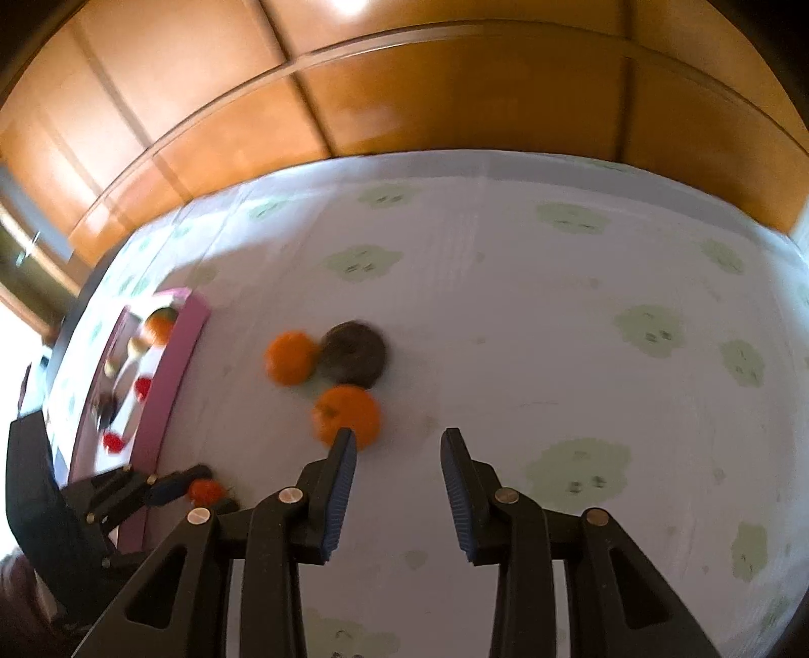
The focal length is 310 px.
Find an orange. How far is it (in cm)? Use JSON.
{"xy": [347, 405], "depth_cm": 16.2}
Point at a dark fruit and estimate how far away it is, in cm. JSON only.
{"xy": [352, 348], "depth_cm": 18.8}
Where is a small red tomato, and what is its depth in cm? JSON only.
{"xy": [144, 382], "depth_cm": 22.2}
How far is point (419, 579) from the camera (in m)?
0.137
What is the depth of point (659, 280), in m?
0.181
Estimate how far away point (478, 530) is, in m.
0.069
